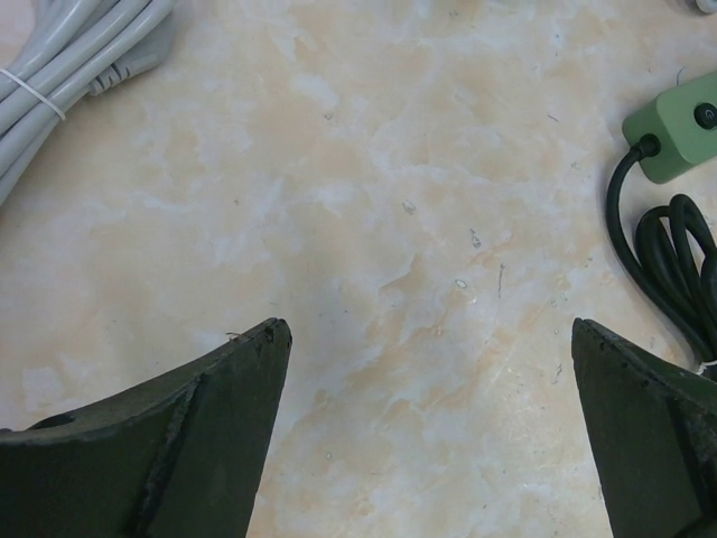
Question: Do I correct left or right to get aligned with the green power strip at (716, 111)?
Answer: right

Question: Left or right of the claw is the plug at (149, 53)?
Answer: left

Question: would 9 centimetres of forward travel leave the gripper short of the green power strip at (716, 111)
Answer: yes

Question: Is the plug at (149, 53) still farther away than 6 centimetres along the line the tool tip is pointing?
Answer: yes

